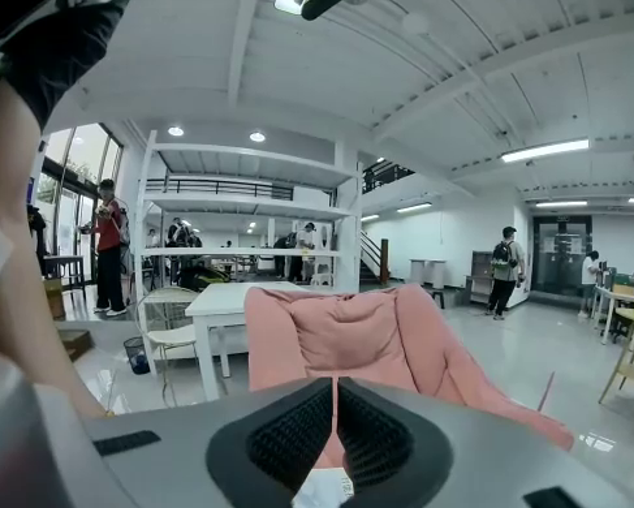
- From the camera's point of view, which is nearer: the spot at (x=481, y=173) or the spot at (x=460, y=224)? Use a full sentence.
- Comparing the spot at (x=481, y=173) and the spot at (x=460, y=224), the smaller distance from the camera belongs to the spot at (x=481, y=173).
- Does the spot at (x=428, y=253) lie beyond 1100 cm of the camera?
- Nope
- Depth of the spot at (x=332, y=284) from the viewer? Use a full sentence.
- The picture puts the spot at (x=332, y=284) at a depth of 260 cm.
